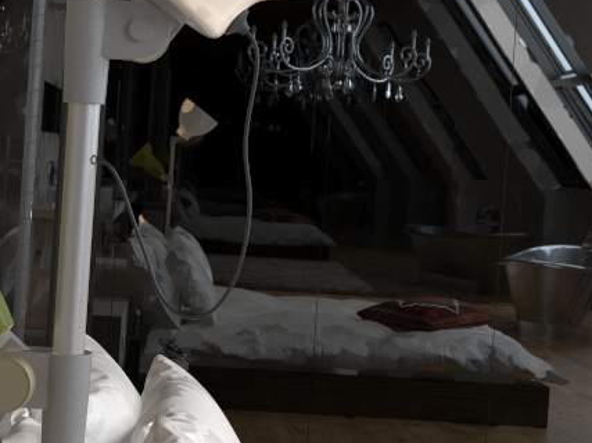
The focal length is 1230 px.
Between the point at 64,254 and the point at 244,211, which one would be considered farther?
the point at 244,211

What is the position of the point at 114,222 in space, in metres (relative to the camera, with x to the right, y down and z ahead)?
(-0.66, 0.00, 4.44)

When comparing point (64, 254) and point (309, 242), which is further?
point (309, 242)

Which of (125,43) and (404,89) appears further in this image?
(404,89)

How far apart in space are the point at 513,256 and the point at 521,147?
40cm

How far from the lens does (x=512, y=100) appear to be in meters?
4.54

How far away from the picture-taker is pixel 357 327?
4.54 m

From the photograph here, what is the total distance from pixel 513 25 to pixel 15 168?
7.03 feet

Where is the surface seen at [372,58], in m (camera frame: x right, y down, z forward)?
(0.28, -0.60, 4.49)

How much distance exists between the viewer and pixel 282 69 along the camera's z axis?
175 inches

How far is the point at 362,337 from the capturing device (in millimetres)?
4540

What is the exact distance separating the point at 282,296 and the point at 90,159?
12.0ft

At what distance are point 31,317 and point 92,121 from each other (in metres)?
3.68

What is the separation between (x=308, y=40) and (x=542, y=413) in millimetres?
1627

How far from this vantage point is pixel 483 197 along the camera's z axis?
4.55 m

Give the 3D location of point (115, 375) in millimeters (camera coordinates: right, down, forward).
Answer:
(-375, 321, 2553)

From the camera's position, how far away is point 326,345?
4531 millimetres

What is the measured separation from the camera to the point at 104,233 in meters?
4.43

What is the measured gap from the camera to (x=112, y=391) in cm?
239

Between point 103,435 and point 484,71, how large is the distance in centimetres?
268

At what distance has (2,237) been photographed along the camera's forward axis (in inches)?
117
